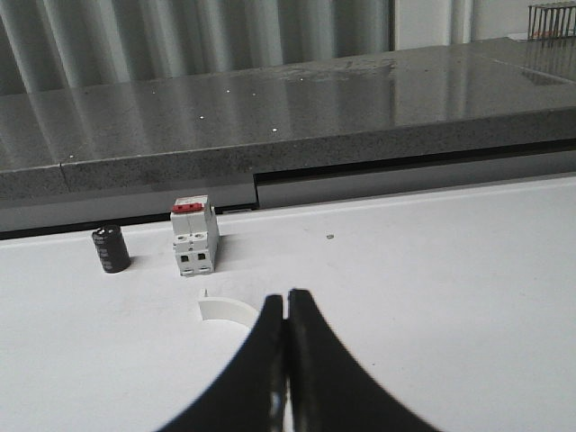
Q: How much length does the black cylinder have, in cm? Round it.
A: 5 cm
